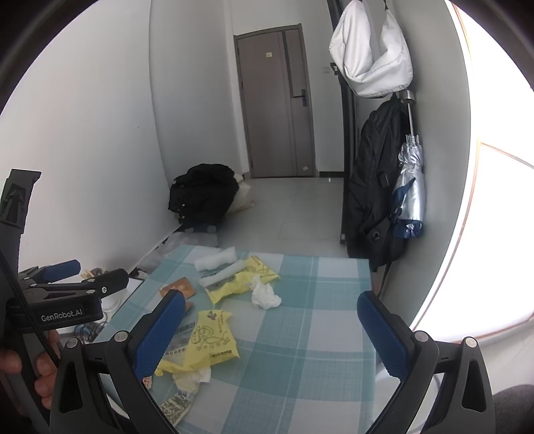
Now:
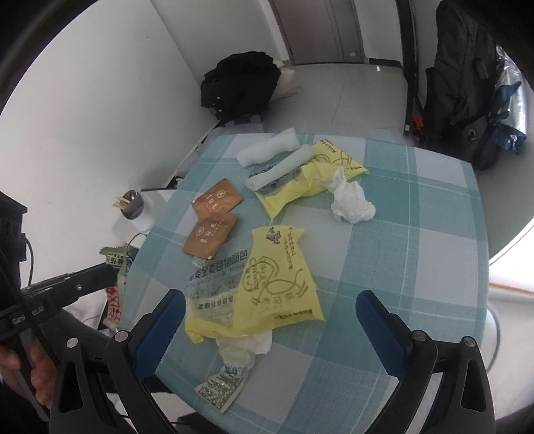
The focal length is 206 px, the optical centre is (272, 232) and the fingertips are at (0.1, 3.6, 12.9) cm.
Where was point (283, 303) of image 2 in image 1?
[215, 347]
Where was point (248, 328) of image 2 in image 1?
[194, 364]
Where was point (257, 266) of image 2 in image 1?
[200, 330]
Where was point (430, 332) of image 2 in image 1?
[321, 370]
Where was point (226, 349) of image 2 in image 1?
[179, 379]
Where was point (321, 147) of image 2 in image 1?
[251, 261]
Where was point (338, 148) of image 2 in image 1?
[262, 262]
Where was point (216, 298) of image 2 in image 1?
[173, 350]
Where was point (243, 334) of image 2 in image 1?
[191, 368]
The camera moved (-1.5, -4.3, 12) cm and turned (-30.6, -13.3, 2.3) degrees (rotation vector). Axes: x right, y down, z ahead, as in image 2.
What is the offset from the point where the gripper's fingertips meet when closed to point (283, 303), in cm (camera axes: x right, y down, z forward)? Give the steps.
Match in image 1: (215, 347)
Lens distortion: too large to triangulate
Estimated depth: about 14.2 cm
Right of the camera: about 0.8 cm
Down from the camera: about 5.1 cm
From the fingertips = (right, down, depth) - fingertips = (0.8, 5.1, 14.2) - (0.1, 3.6, 12.9) = (0.7, 1.5, 1.3) cm
Between the fingers? maybe
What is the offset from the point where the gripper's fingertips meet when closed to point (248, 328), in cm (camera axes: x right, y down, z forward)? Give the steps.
Match in image 1: (194, 364)
Lens distortion: too large to triangulate
Estimated depth: about 14.8 cm
Right of the camera: about -1.9 cm
Down from the camera: about 7.5 cm
From the fingertips = (right, down, depth) - fingertips = (-1.9, 7.5, 14.8) - (0.1, 3.6, 12.9) = (-2.0, 3.9, 1.9) cm
Between the fingers? no
